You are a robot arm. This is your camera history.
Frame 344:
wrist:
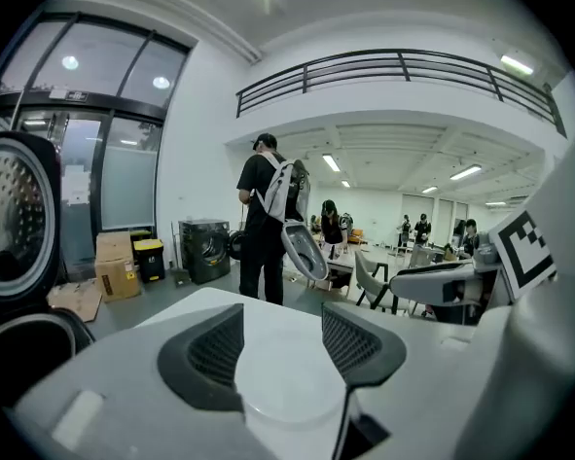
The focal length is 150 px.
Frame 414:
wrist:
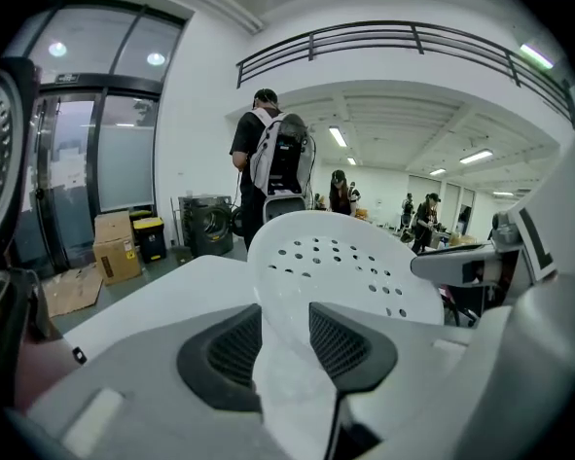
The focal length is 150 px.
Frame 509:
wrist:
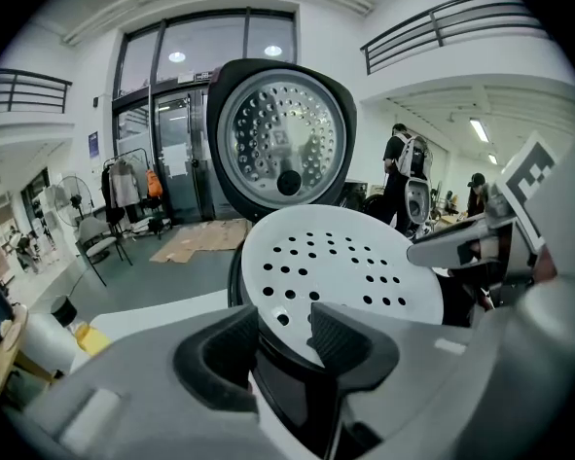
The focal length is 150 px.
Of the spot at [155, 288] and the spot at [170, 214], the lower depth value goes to the spot at [155, 288].
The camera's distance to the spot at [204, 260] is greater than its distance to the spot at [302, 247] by 1.42 m.
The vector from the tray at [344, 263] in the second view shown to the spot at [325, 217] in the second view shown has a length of 0.06 m.
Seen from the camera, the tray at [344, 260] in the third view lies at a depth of 0.16 m.
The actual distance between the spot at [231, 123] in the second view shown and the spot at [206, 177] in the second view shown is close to 1.19 m.
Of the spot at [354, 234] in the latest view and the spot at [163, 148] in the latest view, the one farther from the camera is the spot at [163, 148] in the latest view.
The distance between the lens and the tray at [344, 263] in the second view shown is 0.16 m.
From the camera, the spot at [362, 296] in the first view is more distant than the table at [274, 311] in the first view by 0.84 m.
